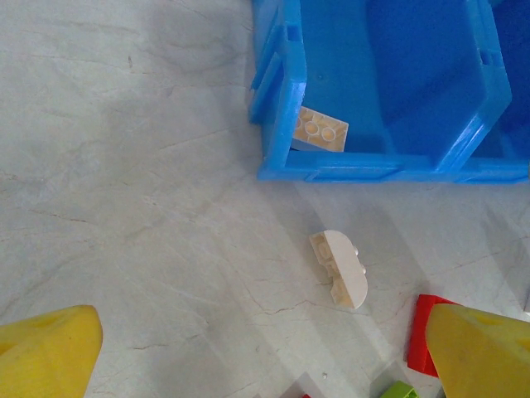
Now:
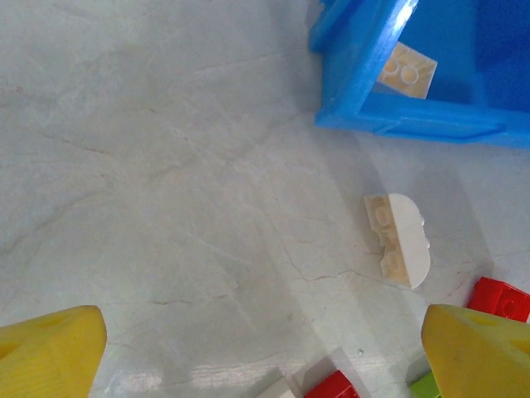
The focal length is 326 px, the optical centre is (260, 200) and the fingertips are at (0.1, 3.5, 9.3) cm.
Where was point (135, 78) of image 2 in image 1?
[110, 159]
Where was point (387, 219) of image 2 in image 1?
[327, 252]
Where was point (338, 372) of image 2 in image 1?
[306, 396]
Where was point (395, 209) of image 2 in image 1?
[331, 243]
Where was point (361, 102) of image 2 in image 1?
[285, 157]
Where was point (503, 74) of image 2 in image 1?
[399, 127]
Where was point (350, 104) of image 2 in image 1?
[278, 159]
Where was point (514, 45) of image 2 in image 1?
[405, 105]
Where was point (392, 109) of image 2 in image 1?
[312, 161]
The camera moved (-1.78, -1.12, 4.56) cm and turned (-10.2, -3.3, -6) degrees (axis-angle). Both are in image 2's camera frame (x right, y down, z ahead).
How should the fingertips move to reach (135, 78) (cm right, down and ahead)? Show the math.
In image 1: (110, 159)
Lens distortion: small
Without the rotation = (110, 159) rotated by (10.2, 3.3, 6) degrees = (135, 85)
Shift in y = 85 - 78 = 7 px, too small to triangulate
Depth ~ 20.7 cm
Right of the camera = (x - centre x) * depth / focal length = (135 - 260) * 20.7 / 326 = -7.9 cm
Down from the camera = (y - centre y) * depth / focal length = (78 - 200) * 20.7 / 326 = -7.7 cm
Offset = (right, down, depth) - fingertips = (-7.9, -7.7, 20.7) - (0.1, 3.5, 9.3) = (-8.0, -11.2, 11.4) cm
Between the fingers? no
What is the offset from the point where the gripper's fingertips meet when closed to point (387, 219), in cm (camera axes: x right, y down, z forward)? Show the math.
In image 1: (327, 252)
Lens distortion: small
Without the rotation = (327, 252) rotated by (10.2, 3.3, 6) degrees = (343, 202)
Shift in x = 343 - 387 = -44 px
Pixels from centre = 343 - 260 = 83 px
Depth = (focal length * move right - pixels from centre * move ahead) / shift = (326 * (-1.78) - 83 * 4.56) / (-44) = (-580.28 - 378.48) / (-44) = -958.76 / (-44) = 21.8 cm
Right of the camera = (x - centre x) * depth / focal length = (387 - 260) * 21.8 / 326 = 8.5 cm
Down from the camera = (y - centre y) * depth / focal length = (219 - 200) * 21.8 / 326 = 1.3 cm
Offset = (right, down, depth) - fingertips = (8.5, 1.3, 21.8) - (0.1, 3.5, 9.3) = (8.4, -2.2, 12.5) cm
Between the fingers? no
